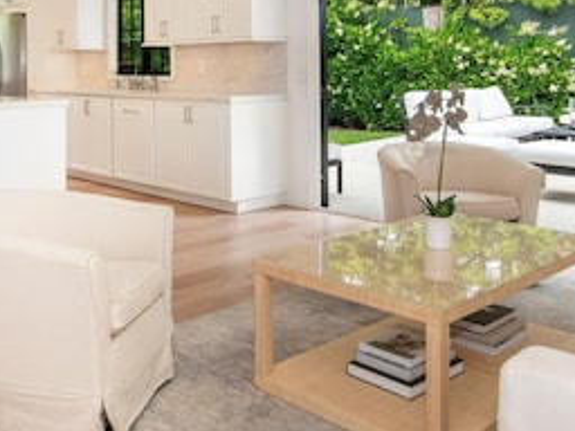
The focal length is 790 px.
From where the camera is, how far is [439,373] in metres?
2.29

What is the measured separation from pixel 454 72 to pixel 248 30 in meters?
5.95

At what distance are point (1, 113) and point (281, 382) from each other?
3437 mm

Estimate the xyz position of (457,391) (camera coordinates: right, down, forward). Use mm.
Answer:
(541, 576, 2755)

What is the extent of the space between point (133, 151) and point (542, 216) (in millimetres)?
3418

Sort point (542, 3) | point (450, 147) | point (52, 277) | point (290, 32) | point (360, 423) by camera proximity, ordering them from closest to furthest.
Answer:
point (52, 277), point (360, 423), point (450, 147), point (290, 32), point (542, 3)

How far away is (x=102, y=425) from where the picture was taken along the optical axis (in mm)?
2263

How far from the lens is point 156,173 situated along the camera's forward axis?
22.4 ft

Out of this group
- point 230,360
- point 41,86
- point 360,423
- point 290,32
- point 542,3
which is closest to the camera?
point 360,423

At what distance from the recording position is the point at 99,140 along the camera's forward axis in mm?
7432

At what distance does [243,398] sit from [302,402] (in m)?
0.20

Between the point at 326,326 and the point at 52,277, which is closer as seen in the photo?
the point at 52,277

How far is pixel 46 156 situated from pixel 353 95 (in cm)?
732

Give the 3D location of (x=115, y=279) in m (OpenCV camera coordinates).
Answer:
(-0.55, 0.20, 2.45)

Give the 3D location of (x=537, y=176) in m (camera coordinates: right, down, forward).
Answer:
(1.26, -0.21, 4.30)

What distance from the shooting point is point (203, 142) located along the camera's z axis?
20.8ft

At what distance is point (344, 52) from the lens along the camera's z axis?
12.1 meters

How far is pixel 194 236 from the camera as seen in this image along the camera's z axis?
5340mm

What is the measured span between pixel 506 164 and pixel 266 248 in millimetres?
1495

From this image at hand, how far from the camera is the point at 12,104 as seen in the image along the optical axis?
530cm

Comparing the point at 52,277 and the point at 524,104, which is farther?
the point at 524,104

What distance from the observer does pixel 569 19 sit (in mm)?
10923

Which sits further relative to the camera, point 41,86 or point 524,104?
point 524,104
